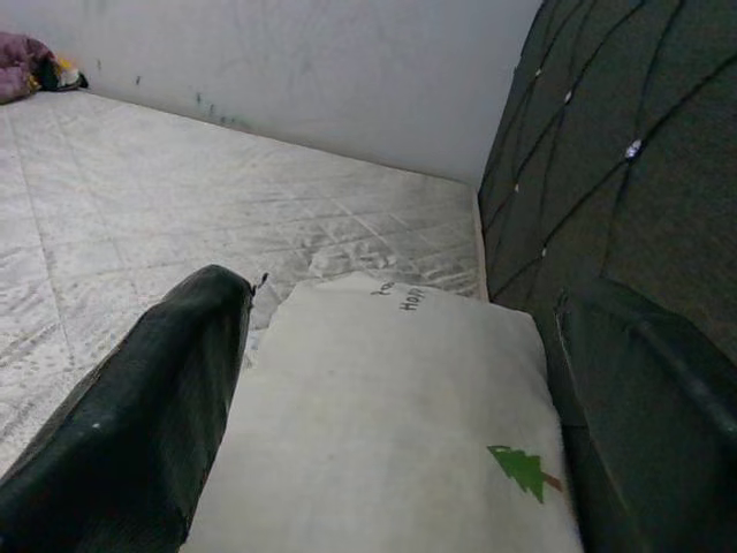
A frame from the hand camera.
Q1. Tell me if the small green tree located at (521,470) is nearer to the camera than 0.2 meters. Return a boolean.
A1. false

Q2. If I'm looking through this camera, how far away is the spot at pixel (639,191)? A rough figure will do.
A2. The spot at pixel (639,191) has a depth from the camera of 0.40 meters.

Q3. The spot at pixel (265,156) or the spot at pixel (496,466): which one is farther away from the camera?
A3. When the spot at pixel (265,156) and the spot at pixel (496,466) are compared by camera distance, the farther is the spot at pixel (265,156).

